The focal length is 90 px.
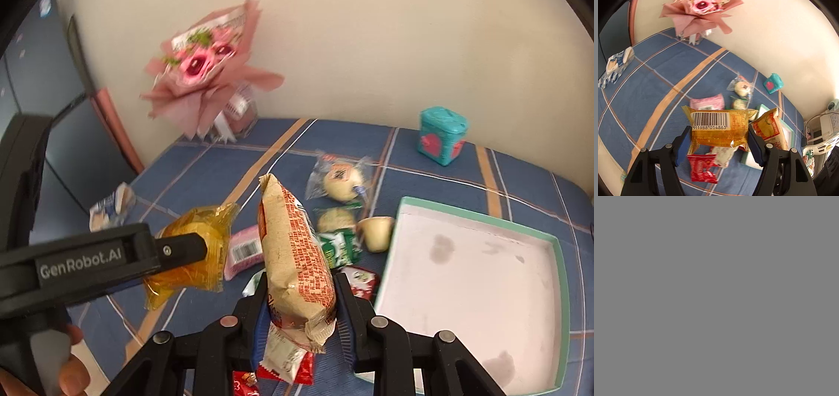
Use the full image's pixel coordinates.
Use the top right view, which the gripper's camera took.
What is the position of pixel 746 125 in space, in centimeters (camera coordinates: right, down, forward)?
(3.4, 2.6, 10.7)

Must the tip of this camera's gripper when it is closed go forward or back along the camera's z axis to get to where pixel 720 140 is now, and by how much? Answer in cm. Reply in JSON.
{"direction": "back", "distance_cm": 2.7}

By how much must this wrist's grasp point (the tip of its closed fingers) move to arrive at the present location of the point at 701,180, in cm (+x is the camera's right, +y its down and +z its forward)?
(-3.9, 14.6, 2.8)

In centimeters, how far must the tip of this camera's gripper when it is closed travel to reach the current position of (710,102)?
12.6

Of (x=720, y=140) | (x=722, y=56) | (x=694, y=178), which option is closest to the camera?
(x=720, y=140)

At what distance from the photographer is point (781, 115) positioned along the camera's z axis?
394 mm

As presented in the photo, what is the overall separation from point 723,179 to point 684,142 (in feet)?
0.71

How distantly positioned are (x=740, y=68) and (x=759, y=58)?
16.5cm

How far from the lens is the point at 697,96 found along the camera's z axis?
27.8cm

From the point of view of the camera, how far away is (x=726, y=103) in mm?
305

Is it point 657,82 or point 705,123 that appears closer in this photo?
point 705,123

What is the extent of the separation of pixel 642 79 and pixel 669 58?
13.7cm

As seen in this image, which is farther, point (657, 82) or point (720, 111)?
point (657, 82)

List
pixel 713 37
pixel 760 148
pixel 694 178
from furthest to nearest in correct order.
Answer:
pixel 713 37 → pixel 694 178 → pixel 760 148

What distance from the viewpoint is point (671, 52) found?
1.037 ft

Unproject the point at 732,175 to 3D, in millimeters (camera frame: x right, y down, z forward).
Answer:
(41, 211, 210)

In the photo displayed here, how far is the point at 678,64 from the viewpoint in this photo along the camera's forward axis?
30.3 centimetres

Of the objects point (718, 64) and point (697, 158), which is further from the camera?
point (718, 64)

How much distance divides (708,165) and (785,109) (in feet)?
1.68

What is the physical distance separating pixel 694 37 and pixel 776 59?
44.9 centimetres

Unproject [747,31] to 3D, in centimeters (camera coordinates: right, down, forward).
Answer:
(15.6, -38.3, 36.8)

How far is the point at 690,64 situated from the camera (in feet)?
1.06

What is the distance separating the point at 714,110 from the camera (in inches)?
4.57

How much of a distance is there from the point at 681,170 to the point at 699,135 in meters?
0.17

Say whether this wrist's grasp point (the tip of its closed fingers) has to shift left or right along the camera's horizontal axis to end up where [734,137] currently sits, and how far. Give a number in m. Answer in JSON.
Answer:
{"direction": "right", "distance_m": 0.020}

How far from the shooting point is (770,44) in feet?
1.19

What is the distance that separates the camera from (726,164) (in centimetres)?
19.6
